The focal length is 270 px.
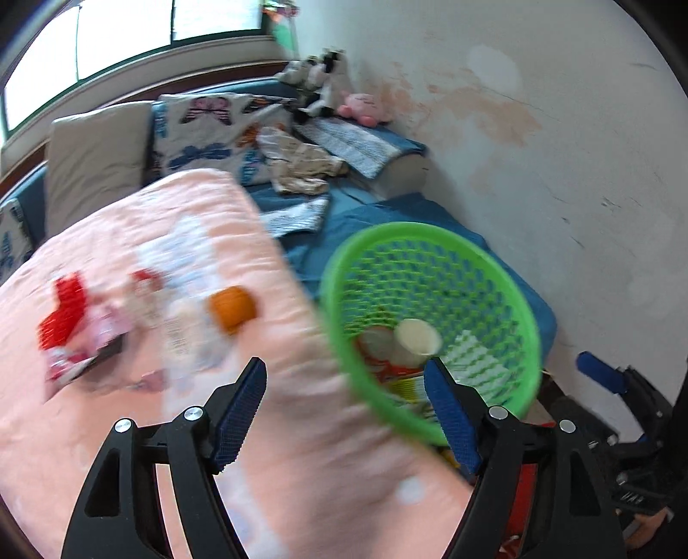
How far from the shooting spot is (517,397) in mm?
219

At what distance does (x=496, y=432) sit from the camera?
0.202 ft

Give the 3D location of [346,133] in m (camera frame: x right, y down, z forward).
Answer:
(0.015, -0.621, 0.899)

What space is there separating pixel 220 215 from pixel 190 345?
0.654ft

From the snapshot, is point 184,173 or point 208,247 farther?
point 184,173

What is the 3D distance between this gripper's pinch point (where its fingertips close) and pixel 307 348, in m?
0.094

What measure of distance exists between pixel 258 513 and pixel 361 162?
0.963 metres

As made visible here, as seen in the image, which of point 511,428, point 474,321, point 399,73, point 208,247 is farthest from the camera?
point 399,73

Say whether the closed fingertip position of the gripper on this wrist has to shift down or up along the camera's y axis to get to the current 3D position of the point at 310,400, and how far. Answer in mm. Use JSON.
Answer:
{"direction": "down", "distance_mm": 50}

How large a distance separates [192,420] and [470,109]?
98.7 cm

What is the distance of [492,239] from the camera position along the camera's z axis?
815 millimetres

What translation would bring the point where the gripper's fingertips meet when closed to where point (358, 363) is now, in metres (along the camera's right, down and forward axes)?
(0.012, 0.021, 0.072)

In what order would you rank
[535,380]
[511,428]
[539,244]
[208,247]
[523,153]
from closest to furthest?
[511,428]
[535,380]
[208,247]
[523,153]
[539,244]

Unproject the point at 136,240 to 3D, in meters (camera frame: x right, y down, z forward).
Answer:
(-0.281, -0.072, 0.276)

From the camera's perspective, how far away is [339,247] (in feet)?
2.386

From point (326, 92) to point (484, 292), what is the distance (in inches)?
41.01

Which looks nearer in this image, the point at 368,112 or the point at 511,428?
the point at 511,428

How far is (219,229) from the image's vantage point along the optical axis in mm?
299

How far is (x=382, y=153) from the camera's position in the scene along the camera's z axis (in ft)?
2.675

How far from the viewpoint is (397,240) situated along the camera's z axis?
329 millimetres

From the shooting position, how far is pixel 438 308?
412mm

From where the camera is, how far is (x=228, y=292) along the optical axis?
8.73 inches

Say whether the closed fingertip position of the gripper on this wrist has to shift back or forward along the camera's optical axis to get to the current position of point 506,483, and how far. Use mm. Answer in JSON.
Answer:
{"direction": "back", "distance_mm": 88}

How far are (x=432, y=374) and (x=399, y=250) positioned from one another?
259 mm

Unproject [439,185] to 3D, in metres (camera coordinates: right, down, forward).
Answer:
(0.370, -0.407, 0.908)

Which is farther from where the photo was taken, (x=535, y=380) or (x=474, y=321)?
(x=474, y=321)

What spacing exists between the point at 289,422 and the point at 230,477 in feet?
0.220
